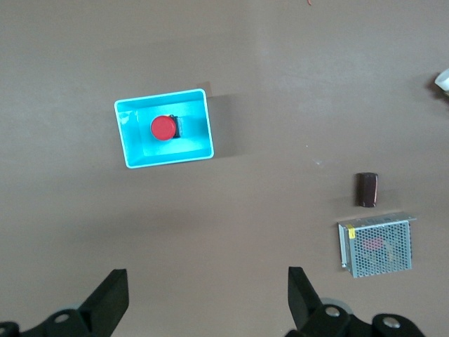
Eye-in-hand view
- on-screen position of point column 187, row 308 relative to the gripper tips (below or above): below
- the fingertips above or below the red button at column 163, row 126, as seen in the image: below
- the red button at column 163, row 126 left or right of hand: left
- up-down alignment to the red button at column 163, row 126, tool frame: up: 0.109 m
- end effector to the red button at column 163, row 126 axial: 0.263 m
